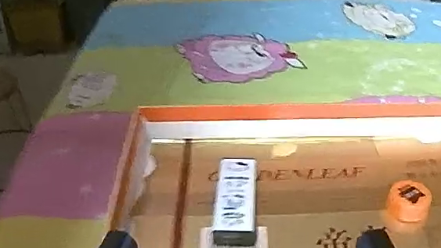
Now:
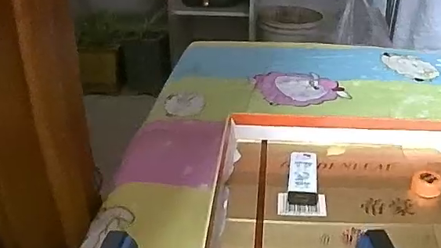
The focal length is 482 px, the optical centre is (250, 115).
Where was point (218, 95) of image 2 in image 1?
[137, 72]
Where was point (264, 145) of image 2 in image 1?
[187, 146]
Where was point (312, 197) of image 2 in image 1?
[248, 235]
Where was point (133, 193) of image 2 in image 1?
[14, 234]
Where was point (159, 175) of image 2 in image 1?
[48, 202]
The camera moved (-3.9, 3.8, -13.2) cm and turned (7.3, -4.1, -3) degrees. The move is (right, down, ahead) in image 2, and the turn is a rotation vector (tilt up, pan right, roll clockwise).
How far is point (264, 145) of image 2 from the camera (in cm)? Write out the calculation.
Match in image 1: (187, 146)
Lens distortion: small
Corrected for the turn = (187, 146) rotated by (-7.3, 4.1, 3) degrees = (218, 206)
Shift in y = 206 - 145 = 61 px
Pixels from centre = 206 - 115 = 91 px
Depth = (focal length × move down - pixels from centre × move ahead) / shift = (482 × 3.8 - 91 × (-13.2)) / 61 = (1831.6 - (-1201.2)) / 61 = 3032.8 / 61 = 49.7 cm
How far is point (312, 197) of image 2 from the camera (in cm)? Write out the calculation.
Match in image 1: (248, 235)
Lens distortion: small
Corrected for the turn = (248, 235) rotated by (-7.3, 4.1, 3) degrees = (275, 304)
Shift in y = 304 - 197 = 107 px
Pixels from centre = 304 - 115 = 189 px
Depth = (focal length × move down - pixels from centre × move ahead) / shift = (482 × 3.8 - 189 × (-13.2)) / 107 = (1831.6 - (-2494.8)) / 107 = 4326.4 / 107 = 40.4 cm
